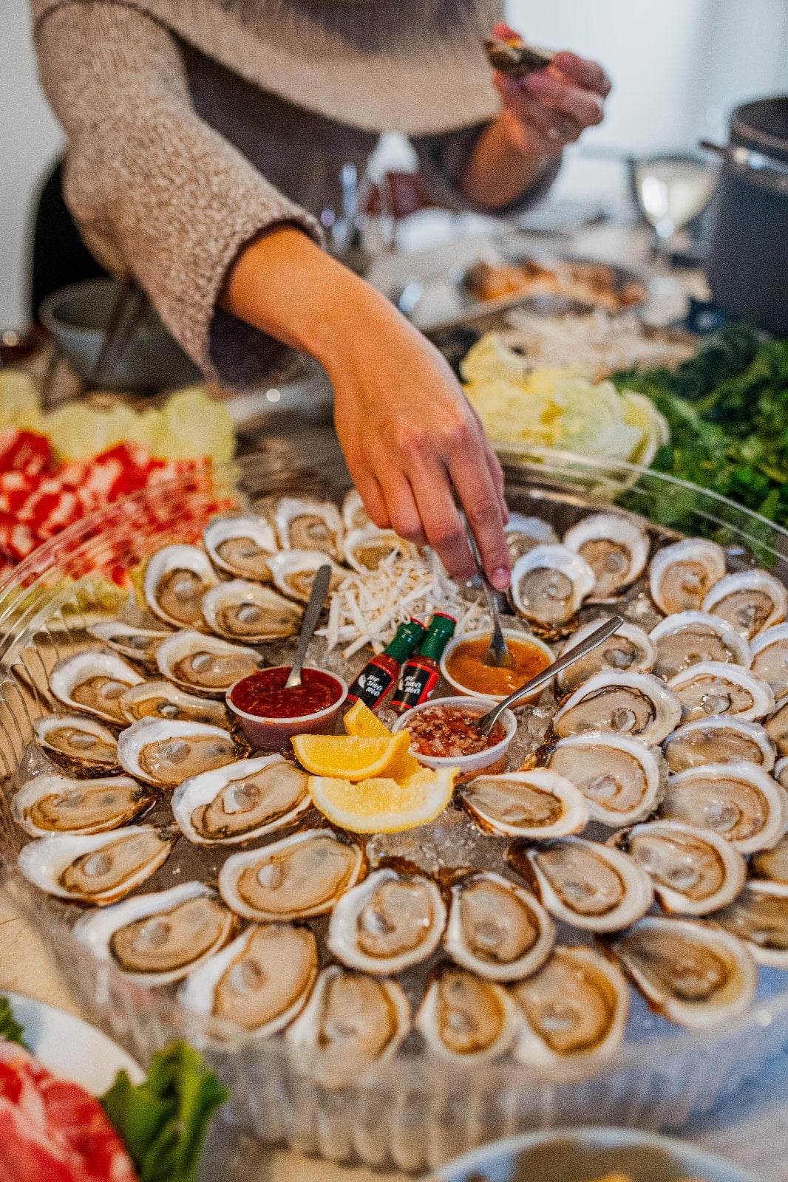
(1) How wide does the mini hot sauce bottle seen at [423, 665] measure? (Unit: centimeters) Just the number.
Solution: 1.8
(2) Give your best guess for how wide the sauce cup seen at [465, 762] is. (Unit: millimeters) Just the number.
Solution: 59
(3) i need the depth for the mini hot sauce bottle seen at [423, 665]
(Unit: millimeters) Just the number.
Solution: 700
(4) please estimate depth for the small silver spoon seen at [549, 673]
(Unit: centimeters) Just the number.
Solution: 67.0
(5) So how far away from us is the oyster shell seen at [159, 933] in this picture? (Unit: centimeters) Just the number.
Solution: 55.3
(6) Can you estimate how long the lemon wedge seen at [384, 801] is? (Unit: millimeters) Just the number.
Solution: 66
